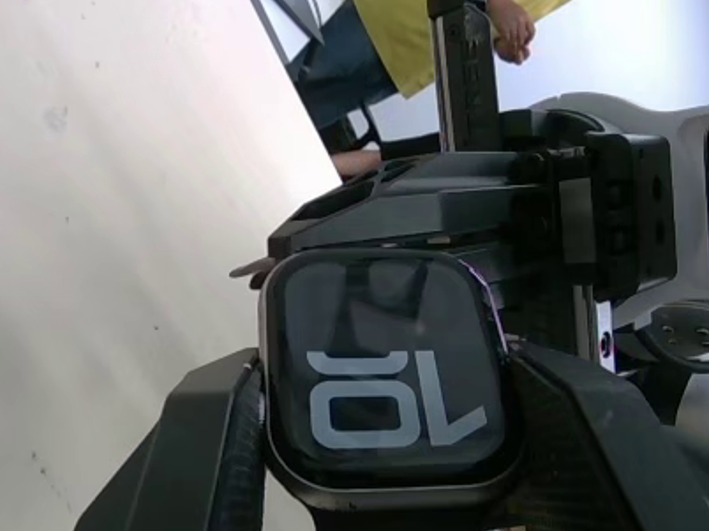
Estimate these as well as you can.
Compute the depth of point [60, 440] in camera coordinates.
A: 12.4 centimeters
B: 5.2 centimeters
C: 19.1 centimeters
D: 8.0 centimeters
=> C
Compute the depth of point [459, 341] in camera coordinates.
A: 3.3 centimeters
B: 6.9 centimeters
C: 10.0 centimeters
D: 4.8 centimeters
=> C
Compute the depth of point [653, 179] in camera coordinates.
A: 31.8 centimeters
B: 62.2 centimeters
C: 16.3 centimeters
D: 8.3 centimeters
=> C
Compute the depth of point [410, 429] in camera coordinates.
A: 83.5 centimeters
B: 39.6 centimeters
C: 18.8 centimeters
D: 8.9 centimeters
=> D
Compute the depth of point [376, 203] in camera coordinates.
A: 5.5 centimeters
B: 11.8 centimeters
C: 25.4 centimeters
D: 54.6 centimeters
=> B
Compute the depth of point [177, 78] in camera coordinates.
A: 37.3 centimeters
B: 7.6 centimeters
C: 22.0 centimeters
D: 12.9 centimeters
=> A
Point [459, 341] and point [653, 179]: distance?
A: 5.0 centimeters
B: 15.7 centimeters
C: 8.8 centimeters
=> C
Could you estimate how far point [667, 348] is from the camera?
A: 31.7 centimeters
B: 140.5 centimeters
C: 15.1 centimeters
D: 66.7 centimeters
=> A
